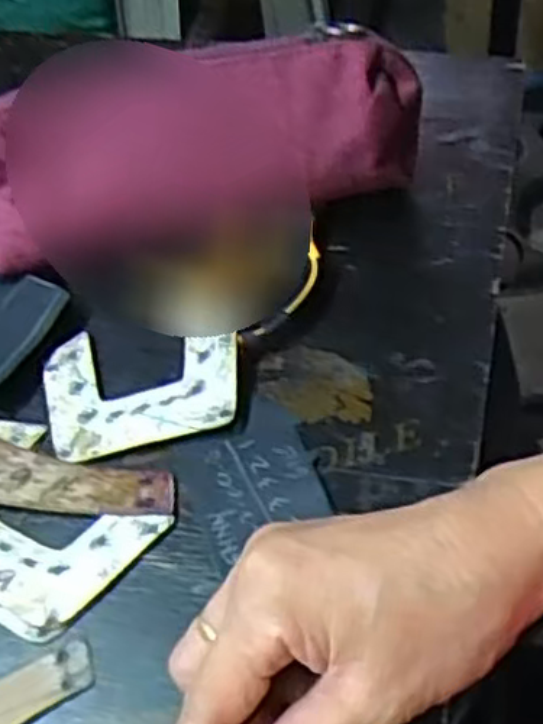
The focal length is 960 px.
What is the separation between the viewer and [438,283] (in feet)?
1.491

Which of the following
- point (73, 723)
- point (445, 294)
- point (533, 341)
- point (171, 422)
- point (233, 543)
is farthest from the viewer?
point (533, 341)

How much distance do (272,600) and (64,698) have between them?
110mm

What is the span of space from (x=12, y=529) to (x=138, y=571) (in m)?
0.056

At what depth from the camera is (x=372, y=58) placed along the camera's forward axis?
46.6cm

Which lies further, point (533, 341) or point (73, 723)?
point (533, 341)

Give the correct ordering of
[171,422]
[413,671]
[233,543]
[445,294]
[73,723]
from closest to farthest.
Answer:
1. [413,671]
2. [73,723]
3. [233,543]
4. [171,422]
5. [445,294]

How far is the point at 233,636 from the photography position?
0.917 feet

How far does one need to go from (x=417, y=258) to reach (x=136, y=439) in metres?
0.165

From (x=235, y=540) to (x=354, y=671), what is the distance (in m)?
0.110

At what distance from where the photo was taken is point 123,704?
1.090 ft

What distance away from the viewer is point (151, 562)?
14.50 inches

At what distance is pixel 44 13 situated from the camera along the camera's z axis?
5.844 ft

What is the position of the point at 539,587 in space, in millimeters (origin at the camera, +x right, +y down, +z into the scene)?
(78, 65, 274)

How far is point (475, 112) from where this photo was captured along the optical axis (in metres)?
0.545

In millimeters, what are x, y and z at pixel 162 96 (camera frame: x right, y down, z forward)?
(-50, -122, 450)

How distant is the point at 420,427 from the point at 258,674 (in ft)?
0.495

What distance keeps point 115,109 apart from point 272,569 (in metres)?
0.265

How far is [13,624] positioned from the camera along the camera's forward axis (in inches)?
14.03

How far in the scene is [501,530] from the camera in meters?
0.276

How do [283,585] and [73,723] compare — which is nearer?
[283,585]

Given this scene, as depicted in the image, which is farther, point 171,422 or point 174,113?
point 174,113

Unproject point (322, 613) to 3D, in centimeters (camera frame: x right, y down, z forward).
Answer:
(1.4, 7.1, 26.9)
